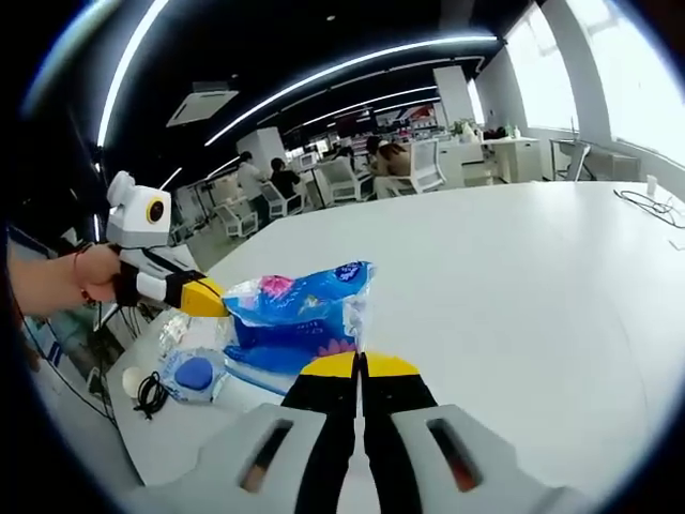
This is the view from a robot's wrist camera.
Find the depth of pixel (254, 144).

16.5 ft

Report the point-to-point distance between pixel (468, 224) and pixel (467, 376).

1.4 ft

Tell which is farther away: pixel (467, 376) or pixel (348, 175).

pixel (348, 175)

how much deeper in the frame is pixel (374, 160) than pixel (468, 224)

7.3 ft

